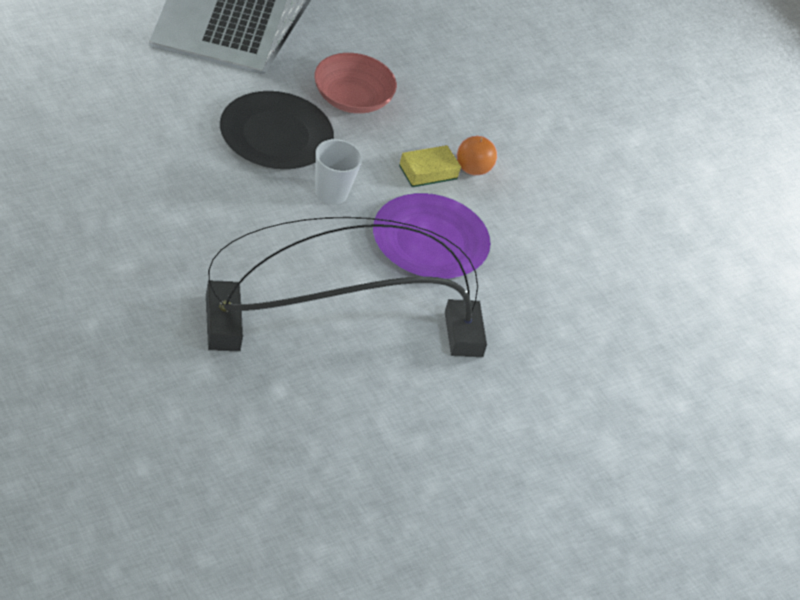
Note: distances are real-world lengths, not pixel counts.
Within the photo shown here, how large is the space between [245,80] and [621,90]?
0.771 m

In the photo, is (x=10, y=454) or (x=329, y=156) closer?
(x=10, y=454)

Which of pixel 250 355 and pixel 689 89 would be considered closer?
pixel 250 355

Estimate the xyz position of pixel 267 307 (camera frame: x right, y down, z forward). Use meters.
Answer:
(-0.222, 0.013, 3.600)

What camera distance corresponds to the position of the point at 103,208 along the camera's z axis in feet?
12.702

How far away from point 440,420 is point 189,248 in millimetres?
564

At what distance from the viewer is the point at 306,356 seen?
146.17 inches

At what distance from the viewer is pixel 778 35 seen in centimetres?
457.3

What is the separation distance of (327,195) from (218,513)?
0.759 meters

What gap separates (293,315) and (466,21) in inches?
37.03

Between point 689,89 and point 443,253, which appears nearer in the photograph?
point 443,253

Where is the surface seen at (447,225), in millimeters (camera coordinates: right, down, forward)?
(88, -138, 3991)

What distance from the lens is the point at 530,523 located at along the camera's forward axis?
11.636 ft

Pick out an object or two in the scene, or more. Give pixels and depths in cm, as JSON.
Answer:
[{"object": "bowl", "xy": [355, 82], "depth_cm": 422.2}, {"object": "sponge", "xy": [429, 166], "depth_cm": 404.7}]

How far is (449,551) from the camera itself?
347.8 centimetres

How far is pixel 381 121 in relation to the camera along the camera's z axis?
4164mm

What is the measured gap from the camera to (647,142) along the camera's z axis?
13.973 ft

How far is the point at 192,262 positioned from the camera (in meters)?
3.819
